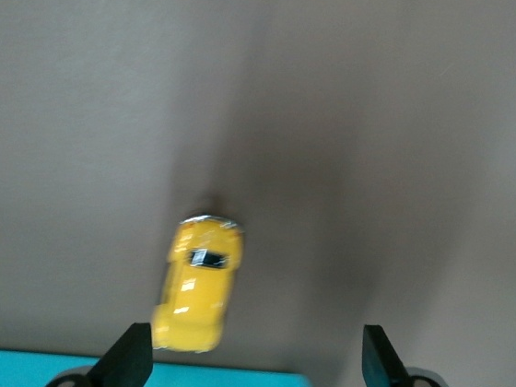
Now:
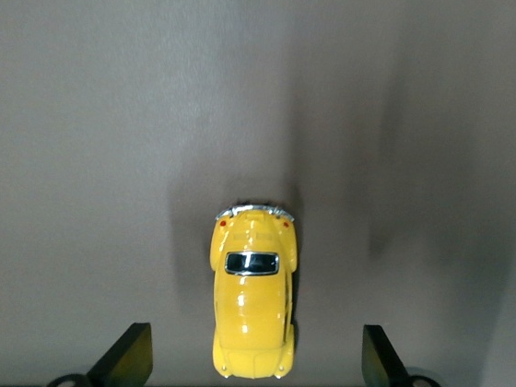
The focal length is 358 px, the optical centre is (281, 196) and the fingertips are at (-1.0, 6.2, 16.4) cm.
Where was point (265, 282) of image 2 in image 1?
[216, 276]
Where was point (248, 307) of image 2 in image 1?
[199, 294]
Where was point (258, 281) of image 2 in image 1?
[211, 274]
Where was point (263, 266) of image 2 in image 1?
[216, 263]
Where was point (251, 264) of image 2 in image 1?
[207, 261]
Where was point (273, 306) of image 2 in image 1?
[218, 295]
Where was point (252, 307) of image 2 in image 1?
[202, 294]
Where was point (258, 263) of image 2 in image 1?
[212, 261]
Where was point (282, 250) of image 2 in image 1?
[232, 253]
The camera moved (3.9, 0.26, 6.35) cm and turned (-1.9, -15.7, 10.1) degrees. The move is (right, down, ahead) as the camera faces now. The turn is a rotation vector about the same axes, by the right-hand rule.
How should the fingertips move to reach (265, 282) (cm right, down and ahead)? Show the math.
In image 1: (216, 276)
Lens distortion: small
With the camera's turn undone = (216, 276) rotated by (1.9, 15.7, -10.1) degrees = (328, 265)
Parallax in x = 328 - 265 = 63 px
Pixels from centre = 328 - 281 = 47 px
Depth = (focal length * move right - pixels from centre * move ahead) / parallax = (358 * 3.9 - 47 * 6.35) / 63 = (1396.2 - 298.45) / 63 = 1097.75 / 63 = 17.4 cm
Right of the camera = (x - centre x) * depth / focal length = (265 - 281) * 17.4 / 358 = -0.8 cm
Down from the camera = (y - centre y) * depth / focal length = (282 - 196) * 17.4 / 358 = 4.2 cm
From the fingertips = (right, down, depth) - fingertips = (-0.8, 4.2, 17.4) - (-1.0, 6.2, 16.4) = (0.2, -2.0, 1.0) cm
Between the fingers? no
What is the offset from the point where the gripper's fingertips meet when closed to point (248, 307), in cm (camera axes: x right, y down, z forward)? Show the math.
In image 1: (199, 294)
Lens distortion: small
With the camera's turn undone = (199, 294) rotated by (1.9, 15.7, -10.1) degrees = (315, 284)
Parallax in x = 315 - 248 = 67 px
Pixels from centre = 315 - 281 = 34 px
Depth = (focal length * move right - pixels from centre * move ahead) / parallax = (358 * 3.9 - 34 * 6.35) / 67 = (1396.2 - 215.9) / 67 = 1180.3 / 67 = 17.6 cm
Right of the camera = (x - centre x) * depth / focal length = (248 - 281) * 17.6 / 358 = -1.6 cm
Down from the camera = (y - centre y) * depth / focal length = (307 - 196) * 17.6 / 358 = 5.5 cm
From the fingertips = (right, down, depth) - fingertips = (-1.6, 5.5, 17.6) - (-1.0, 6.2, 16.4) = (-0.6, -0.7, 1.2) cm
Between the fingers? maybe
